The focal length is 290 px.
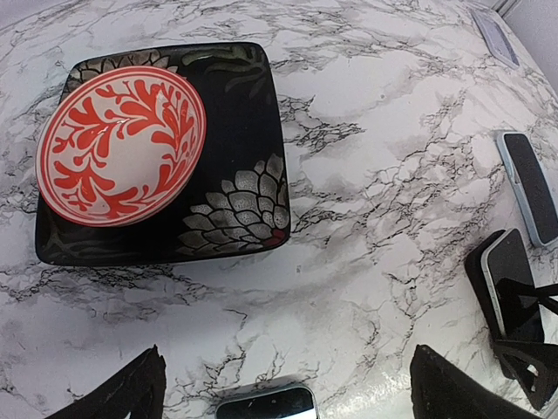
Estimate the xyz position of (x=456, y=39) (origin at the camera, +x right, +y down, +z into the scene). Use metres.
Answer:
(0.276, -0.282, 0.360)

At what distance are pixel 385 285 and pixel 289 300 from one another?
0.080 m

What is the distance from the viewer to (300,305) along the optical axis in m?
0.207

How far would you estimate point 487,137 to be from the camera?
29.9 cm

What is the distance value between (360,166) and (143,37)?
0.884 feet

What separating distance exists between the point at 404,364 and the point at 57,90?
41.7 cm

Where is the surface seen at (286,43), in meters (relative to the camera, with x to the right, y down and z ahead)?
(0.002, -0.187, 0.283)

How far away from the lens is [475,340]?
22.0 centimetres

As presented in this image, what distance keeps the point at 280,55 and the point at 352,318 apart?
259 mm

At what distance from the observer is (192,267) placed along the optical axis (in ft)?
0.666

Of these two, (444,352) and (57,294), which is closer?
(57,294)

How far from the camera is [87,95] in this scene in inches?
6.46

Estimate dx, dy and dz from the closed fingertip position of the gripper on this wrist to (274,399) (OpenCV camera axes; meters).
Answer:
(-0.008, 0.072, 0.081)

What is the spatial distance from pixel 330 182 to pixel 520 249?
207 millimetres

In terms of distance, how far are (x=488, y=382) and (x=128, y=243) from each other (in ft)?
1.123

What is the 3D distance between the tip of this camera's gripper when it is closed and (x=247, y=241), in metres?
0.108

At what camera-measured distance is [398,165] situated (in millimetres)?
258

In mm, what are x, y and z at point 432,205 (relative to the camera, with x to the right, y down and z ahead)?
(139, -9, 252)

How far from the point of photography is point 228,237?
0.636ft

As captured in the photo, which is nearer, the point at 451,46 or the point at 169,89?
the point at 169,89

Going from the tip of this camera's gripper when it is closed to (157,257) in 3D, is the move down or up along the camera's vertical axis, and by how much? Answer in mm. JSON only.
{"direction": "up", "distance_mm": 25}

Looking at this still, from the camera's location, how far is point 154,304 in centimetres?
19.0

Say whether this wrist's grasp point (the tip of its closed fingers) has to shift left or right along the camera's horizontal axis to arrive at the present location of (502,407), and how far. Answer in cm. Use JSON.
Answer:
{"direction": "right", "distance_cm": 5.3}

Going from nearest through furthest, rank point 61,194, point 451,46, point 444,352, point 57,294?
point 61,194 < point 57,294 < point 444,352 < point 451,46

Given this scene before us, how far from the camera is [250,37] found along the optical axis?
278 millimetres

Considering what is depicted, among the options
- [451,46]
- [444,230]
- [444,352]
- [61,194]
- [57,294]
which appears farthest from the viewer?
[451,46]
